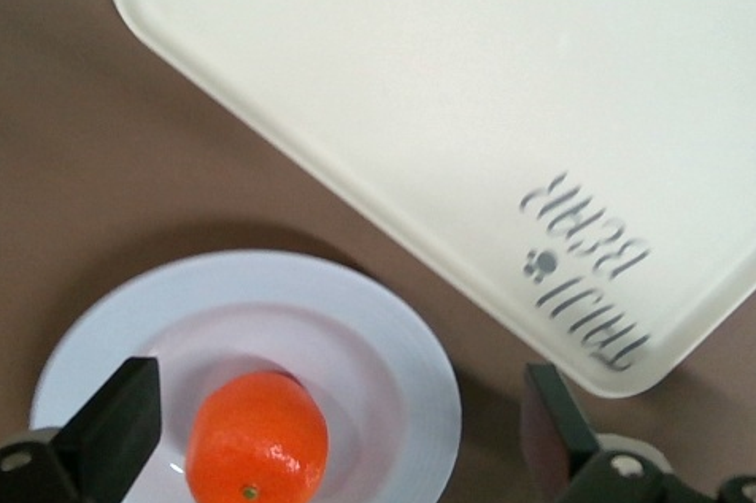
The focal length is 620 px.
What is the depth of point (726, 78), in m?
0.323
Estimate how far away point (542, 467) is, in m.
0.132
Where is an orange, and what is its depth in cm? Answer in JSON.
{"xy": [259, 449], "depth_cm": 29.0}
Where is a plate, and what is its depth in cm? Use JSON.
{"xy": [401, 356], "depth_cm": 32.1}
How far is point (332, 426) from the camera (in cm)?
34.3
